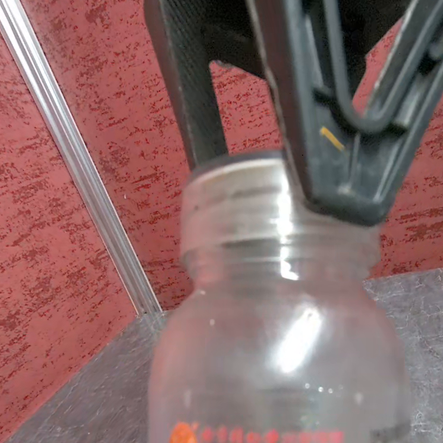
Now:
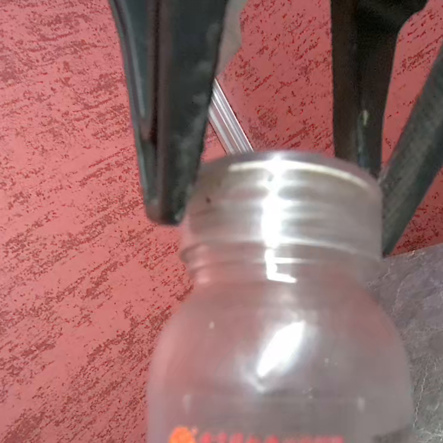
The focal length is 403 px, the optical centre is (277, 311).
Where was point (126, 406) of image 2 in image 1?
out of view
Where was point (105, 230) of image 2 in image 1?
out of view
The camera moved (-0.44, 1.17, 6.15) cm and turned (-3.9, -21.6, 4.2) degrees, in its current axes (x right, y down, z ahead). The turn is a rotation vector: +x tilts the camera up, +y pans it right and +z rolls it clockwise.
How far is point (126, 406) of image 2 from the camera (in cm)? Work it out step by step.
In image 1: out of view, so can't triangulate
Depth by eye ~ 53.7 cm
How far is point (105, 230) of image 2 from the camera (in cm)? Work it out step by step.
In image 1: out of view, so can't triangulate
Depth by eye ~ 54.6 cm
